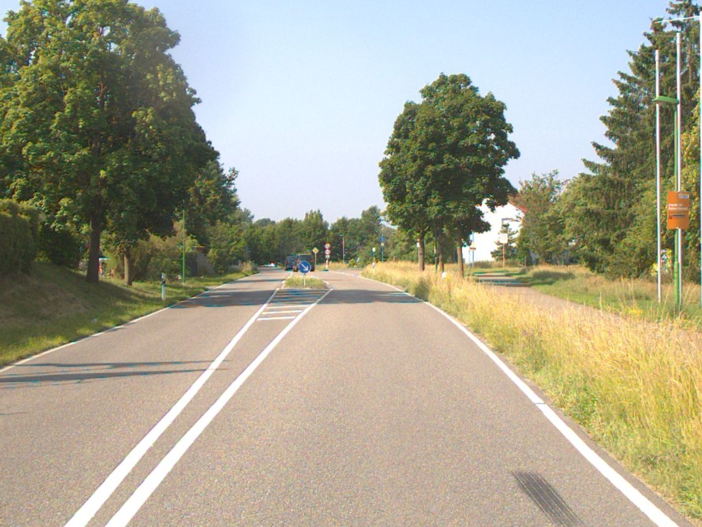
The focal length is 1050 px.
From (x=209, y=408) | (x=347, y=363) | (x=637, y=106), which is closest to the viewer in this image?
(x=209, y=408)

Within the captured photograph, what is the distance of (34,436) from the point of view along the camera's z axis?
9167 mm

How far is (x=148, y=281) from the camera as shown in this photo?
49.7 meters

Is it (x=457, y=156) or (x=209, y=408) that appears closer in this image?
(x=209, y=408)

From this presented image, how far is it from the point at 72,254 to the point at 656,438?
109ft

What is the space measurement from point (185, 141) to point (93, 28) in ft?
15.7

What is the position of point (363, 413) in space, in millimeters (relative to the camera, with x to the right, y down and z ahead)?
(119, 1411, 10333)

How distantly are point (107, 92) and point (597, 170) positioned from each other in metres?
37.2

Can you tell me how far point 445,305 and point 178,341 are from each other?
15.0 metres

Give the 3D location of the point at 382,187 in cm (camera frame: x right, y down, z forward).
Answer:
(183, -417, 6101)

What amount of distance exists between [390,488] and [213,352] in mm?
10460

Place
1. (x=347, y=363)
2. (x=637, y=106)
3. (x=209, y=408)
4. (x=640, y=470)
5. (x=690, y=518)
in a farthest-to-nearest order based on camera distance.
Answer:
(x=637, y=106), (x=347, y=363), (x=209, y=408), (x=640, y=470), (x=690, y=518)

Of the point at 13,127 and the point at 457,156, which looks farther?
the point at 457,156

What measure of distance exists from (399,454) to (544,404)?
345cm

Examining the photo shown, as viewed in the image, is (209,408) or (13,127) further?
(13,127)

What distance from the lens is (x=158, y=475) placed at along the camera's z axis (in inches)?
290

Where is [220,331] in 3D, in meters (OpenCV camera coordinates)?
(-2.74, 1.35, 22.05)

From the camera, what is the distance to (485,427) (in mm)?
9790

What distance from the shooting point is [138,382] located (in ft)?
43.3

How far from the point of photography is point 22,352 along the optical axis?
17.1 m

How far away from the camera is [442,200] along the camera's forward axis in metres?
51.4

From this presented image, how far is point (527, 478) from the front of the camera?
7494mm

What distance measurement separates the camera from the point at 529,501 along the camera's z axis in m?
6.72
